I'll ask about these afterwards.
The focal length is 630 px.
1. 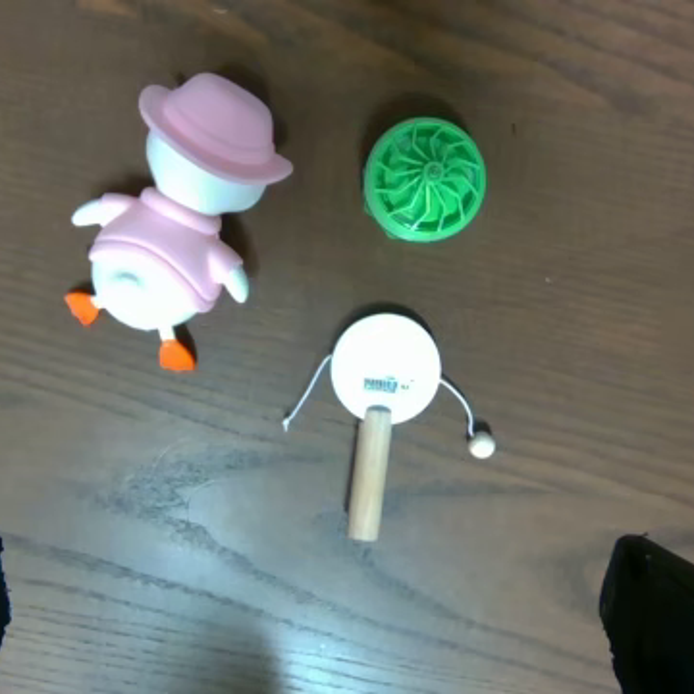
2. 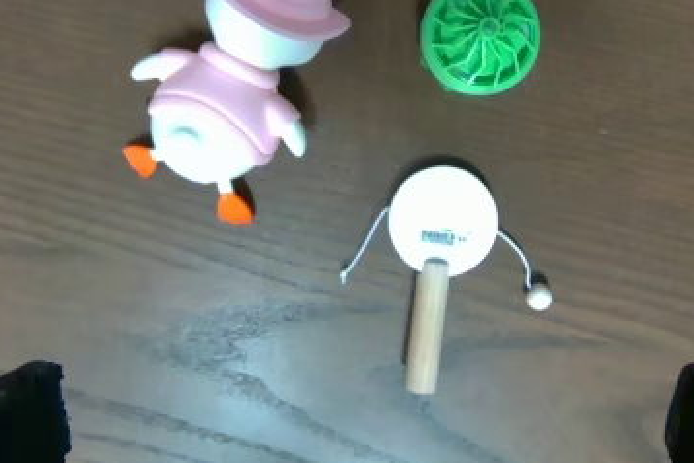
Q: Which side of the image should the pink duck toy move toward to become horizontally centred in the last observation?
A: right
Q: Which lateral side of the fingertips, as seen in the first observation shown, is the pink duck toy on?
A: left
